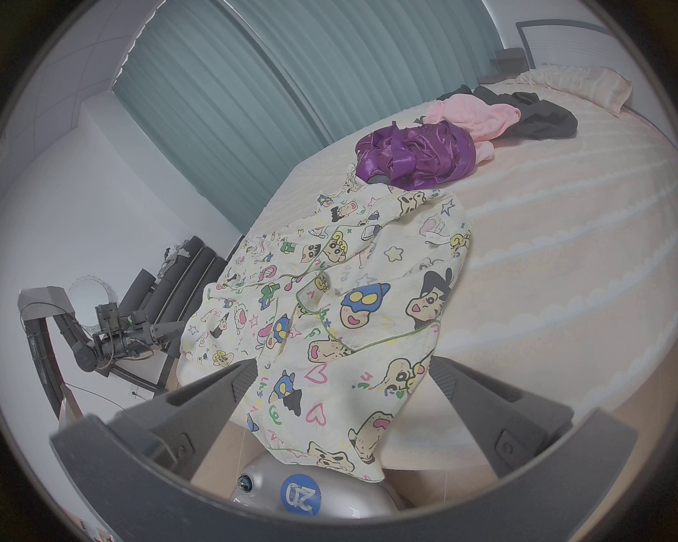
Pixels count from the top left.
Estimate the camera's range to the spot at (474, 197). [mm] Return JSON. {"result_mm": 210}
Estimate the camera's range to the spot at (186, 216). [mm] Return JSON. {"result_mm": 1630}
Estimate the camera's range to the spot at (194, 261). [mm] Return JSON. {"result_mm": 1647}
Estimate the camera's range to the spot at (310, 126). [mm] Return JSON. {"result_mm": 1288}
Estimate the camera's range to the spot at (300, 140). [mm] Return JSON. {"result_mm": 1399}
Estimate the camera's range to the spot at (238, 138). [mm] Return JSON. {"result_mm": 1368}
